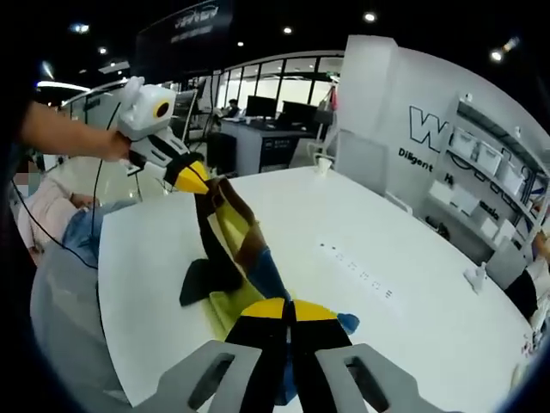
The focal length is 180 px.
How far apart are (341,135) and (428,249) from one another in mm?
872

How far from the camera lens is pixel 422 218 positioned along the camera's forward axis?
195.5cm

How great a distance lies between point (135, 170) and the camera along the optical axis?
459mm

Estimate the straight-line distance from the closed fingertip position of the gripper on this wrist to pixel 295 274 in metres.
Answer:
0.28

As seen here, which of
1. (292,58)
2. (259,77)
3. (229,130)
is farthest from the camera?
(259,77)

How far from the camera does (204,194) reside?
0.23 metres

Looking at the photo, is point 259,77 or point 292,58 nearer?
point 292,58

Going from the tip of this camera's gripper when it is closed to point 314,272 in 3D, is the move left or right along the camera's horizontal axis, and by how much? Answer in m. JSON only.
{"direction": "right", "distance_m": 0.057}

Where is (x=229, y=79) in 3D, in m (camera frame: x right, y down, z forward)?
(-1.937, -4.681, 4.775)

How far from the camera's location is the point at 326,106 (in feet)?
7.09

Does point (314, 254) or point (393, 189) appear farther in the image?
point (393, 189)

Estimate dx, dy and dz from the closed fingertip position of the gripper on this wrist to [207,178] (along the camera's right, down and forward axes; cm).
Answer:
(-12.2, -10.8, 11.1)

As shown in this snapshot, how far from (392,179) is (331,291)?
239.1 cm

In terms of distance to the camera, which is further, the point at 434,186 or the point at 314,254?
the point at 434,186

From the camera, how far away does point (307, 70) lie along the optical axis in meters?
2.98

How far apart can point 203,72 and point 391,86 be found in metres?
2.45

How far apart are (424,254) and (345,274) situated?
0.40m

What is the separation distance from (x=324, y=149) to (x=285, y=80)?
8.279 ft

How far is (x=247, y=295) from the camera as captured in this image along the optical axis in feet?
1.04

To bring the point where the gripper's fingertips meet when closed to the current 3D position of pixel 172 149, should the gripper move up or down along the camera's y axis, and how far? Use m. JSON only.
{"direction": "up", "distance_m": 0.151}

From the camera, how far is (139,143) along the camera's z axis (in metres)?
0.17

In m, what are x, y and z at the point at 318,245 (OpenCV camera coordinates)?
(0.092, 0.084, 0.493)

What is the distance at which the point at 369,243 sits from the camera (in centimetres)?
53.3

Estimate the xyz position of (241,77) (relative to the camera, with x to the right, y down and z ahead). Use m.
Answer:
(-1.350, -4.289, 4.376)

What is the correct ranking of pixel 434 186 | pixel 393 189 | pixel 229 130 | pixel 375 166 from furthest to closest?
pixel 229 130
pixel 393 189
pixel 434 186
pixel 375 166

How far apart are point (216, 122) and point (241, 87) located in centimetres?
164.4

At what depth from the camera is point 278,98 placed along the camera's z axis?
3.75m
